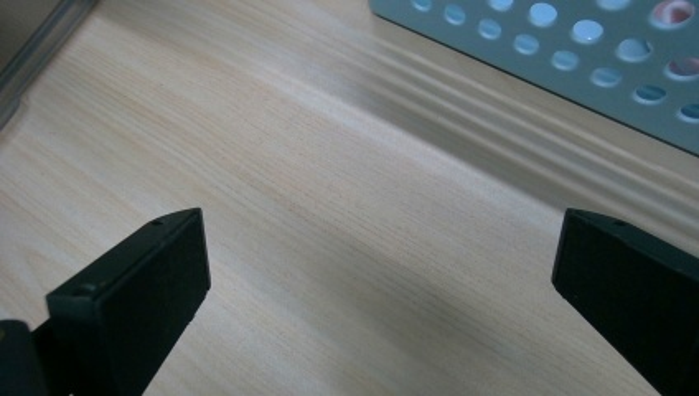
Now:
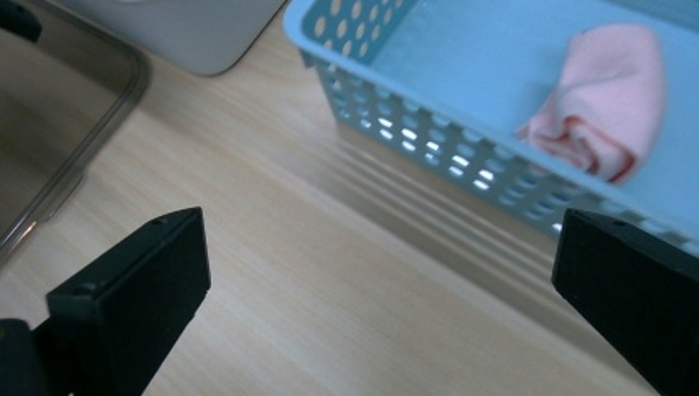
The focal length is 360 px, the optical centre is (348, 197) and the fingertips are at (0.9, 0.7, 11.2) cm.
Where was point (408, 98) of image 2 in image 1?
out of view
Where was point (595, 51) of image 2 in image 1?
out of view
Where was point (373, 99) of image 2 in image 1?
out of view
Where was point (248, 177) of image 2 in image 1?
[252, 94]
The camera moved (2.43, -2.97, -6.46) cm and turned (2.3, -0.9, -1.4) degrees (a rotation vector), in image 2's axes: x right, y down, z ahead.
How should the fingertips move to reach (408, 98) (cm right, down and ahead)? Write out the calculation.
Match in image 1: out of view, so can't triangulate
Depth ~ 15.0 cm
Right of the camera = (x - centre x) * depth / focal length = (408 - 348) * 15.0 / 360 = 2.5 cm
Down from the camera = (y - centre y) * depth / focal length = (98 - 197) * 15.0 / 360 = -4.1 cm
From the fingertips = (right, down, depth) - fingertips = (2.5, -4.1, 15.0) - (0.9, 0.7, 11.2) = (1.6, -4.8, 3.8) cm
Is that point where the fingertips would close? no
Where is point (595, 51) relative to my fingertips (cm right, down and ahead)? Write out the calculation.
Match in image 1: out of view, so can't triangulate
Depth ~ 18.3 cm
Right of the camera ~ 12.7 cm
Down from the camera ~ -7.5 cm
From the fingertips = (right, down, depth) - fingertips = (12.7, -7.5, 18.3) - (0.9, 0.7, 11.2) = (11.8, -8.2, 7.1) cm
Is that point where the fingertips would close? no
